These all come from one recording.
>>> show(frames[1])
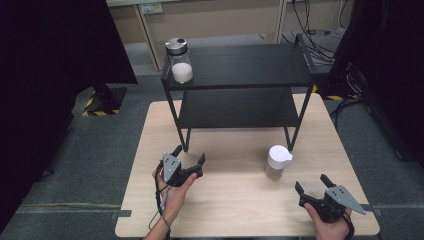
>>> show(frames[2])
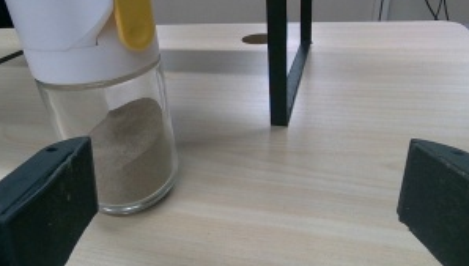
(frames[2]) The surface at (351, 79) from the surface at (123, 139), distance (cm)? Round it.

28

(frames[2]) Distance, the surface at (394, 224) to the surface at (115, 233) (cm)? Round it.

16

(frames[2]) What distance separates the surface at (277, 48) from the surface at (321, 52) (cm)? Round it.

22

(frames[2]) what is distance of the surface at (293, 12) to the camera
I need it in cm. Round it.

142

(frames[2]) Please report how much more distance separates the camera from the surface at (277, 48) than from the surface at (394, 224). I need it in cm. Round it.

7

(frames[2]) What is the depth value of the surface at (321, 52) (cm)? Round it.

46

